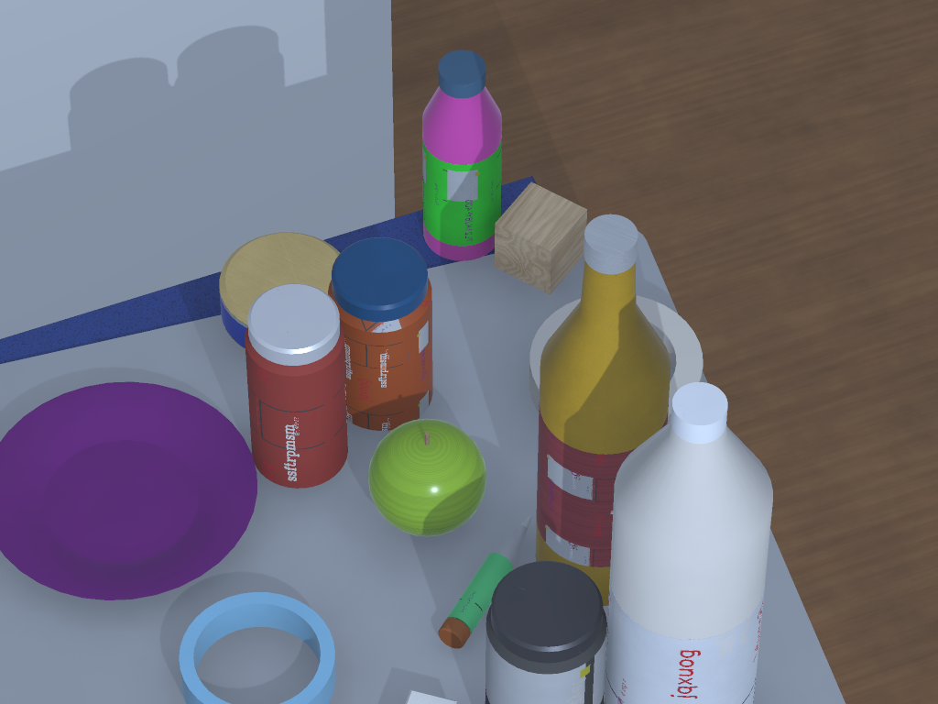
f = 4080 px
- the marker located at 481,590 z-depth: 2.48 metres.
- far object the bottle located at 596,403 vs point 334,106: Point 334,106.
- direct distance point 796,500–the bottle located at 596,403: 1.08 metres.
- point 796,500 depth beyond the plate located at 123,490: 0.86 metres.
- estimated depth of point 901,339: 3.51 metres.
